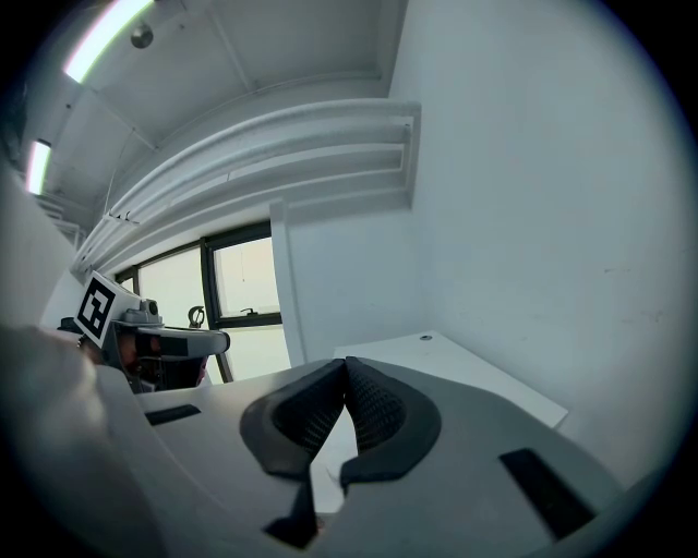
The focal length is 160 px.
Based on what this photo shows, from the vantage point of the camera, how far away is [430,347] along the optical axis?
0.705 metres

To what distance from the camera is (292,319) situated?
1073 mm

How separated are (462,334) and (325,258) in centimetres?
91.7

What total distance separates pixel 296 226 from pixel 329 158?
1.800 ft

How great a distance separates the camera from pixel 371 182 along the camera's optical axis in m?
1.122

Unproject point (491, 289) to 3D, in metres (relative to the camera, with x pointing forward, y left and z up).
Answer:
(0.493, -0.518, -0.046)

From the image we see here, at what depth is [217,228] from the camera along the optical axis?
1.217 m

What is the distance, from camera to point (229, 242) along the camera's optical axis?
4.337 feet

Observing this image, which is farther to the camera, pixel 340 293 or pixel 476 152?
pixel 340 293

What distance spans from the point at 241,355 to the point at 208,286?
0.752 meters

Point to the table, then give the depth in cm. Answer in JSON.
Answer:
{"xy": [468, 377], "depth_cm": 42.1}

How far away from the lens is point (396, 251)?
110.2 centimetres

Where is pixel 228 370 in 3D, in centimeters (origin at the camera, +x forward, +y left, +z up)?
(129.4, 119.7, -92.8)

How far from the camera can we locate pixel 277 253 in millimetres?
1084

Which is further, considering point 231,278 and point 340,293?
point 231,278

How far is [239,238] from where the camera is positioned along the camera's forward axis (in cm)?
131.2

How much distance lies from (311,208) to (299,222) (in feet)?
0.439

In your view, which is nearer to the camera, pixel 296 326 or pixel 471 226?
pixel 471 226
